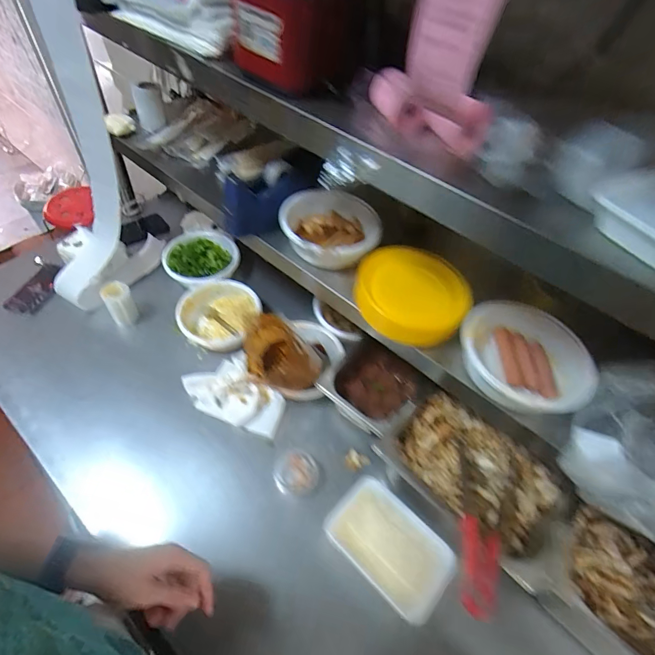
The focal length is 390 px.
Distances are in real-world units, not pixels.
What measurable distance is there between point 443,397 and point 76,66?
882mm

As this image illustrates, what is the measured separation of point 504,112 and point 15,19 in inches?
94.04

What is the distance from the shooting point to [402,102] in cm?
43.3

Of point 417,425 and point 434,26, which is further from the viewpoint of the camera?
point 417,425

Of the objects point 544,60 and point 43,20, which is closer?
point 544,60

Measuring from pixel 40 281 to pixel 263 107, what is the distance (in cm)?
72.8

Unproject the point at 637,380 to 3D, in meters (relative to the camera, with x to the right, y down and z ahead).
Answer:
(0.361, 0.061, 0.451)

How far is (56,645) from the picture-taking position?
11.88 inches

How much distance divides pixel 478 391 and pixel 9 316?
958 millimetres

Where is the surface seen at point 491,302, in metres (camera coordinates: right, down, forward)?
(0.240, -0.036, 0.568)

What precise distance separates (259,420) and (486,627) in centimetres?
50.2

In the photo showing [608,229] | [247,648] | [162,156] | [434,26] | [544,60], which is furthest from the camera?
[162,156]

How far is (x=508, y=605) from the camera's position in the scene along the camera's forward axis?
2.084 ft

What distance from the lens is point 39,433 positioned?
0.692m

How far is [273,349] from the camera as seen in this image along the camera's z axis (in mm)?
767

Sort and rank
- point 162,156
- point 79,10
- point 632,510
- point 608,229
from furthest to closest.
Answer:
point 162,156 > point 79,10 > point 632,510 > point 608,229

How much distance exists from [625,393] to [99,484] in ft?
2.574

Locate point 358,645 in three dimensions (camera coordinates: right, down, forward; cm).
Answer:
(4.2, 44.1, 53.7)

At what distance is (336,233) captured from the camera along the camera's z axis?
0.703m

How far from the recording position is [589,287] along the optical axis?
36.4 cm

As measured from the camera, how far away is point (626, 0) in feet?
1.363

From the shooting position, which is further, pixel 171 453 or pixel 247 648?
pixel 171 453

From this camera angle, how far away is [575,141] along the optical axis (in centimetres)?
38.1
